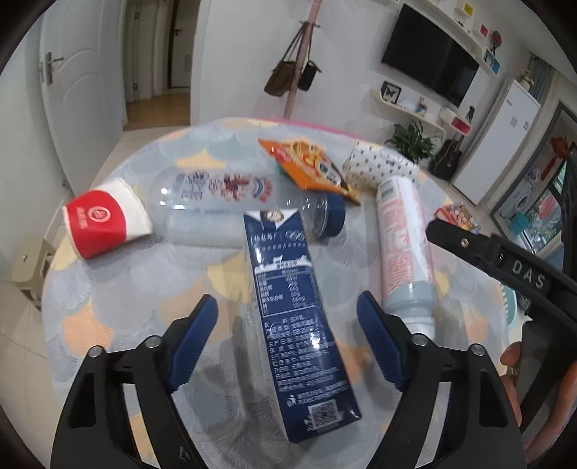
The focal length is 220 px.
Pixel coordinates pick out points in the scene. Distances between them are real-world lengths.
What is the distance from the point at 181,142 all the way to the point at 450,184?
288.0cm

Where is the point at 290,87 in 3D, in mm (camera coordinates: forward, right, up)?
(1153, 13, 952)

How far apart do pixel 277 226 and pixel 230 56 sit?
160.3cm

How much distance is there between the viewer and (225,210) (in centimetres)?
15.4

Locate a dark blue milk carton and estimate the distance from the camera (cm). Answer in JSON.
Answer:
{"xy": [292, 318], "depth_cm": 10.5}

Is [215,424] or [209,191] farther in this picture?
[209,191]

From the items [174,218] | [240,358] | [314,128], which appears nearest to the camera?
[240,358]

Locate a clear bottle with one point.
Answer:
[231,202]

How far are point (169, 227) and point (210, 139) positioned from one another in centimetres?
16.1

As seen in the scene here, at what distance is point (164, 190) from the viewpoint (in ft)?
0.49

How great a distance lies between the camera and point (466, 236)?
0.11 m

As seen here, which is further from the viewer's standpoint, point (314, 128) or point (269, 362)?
point (314, 128)

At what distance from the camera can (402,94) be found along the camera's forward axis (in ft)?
4.69

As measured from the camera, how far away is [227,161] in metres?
0.24

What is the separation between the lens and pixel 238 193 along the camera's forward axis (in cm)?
16.0

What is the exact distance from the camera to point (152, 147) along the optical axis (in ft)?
0.79

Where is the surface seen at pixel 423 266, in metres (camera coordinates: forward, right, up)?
(0.154, 0.108, -0.021)

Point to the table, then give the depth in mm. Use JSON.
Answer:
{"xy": [119, 289], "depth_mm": 137}

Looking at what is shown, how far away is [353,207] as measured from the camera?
0.793 feet

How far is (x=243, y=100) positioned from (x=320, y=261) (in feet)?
5.35
